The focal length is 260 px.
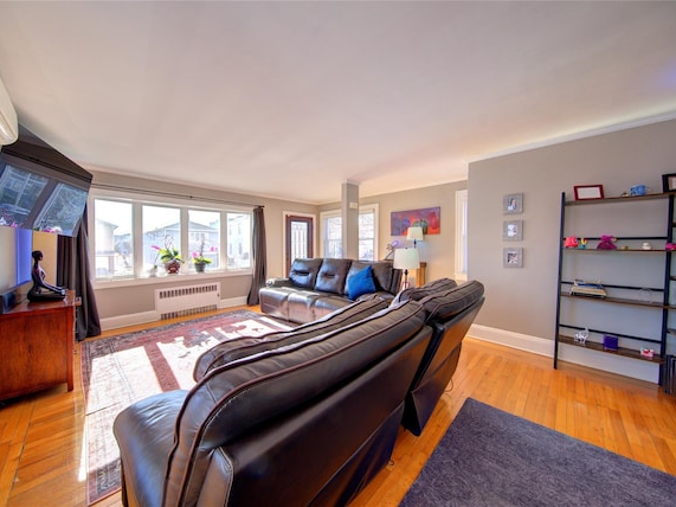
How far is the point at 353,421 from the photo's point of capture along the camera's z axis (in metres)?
0.82

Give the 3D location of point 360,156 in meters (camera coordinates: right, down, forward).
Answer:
(0.26, -1.16, 3.17)

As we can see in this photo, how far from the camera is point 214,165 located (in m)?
3.38

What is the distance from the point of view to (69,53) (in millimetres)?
1408

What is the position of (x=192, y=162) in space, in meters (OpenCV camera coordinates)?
(-1.88, -1.16, 3.28)

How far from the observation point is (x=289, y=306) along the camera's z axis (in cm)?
369

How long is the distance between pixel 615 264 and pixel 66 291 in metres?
5.17

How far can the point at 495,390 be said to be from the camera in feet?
7.28

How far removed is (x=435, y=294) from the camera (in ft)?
5.11

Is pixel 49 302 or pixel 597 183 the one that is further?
pixel 597 183

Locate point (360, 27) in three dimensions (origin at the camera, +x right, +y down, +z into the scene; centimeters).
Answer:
(11, -112, 131)

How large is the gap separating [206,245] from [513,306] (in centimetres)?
469

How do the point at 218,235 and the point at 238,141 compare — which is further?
the point at 218,235

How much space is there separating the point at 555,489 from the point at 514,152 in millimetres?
2985

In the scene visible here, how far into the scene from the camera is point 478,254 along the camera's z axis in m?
3.34

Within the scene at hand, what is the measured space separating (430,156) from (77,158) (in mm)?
4297

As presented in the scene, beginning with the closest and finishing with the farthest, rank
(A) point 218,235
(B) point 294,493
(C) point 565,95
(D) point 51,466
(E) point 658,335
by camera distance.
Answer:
(B) point 294,493 < (D) point 51,466 < (C) point 565,95 < (E) point 658,335 < (A) point 218,235

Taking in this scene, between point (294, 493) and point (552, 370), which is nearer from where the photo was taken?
point (294, 493)

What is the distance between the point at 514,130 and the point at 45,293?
14.5 ft

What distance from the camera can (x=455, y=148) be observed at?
2967 millimetres

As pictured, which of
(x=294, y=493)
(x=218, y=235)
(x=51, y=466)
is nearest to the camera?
(x=294, y=493)

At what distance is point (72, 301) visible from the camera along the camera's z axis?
2109mm

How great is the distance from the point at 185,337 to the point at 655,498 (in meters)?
3.94
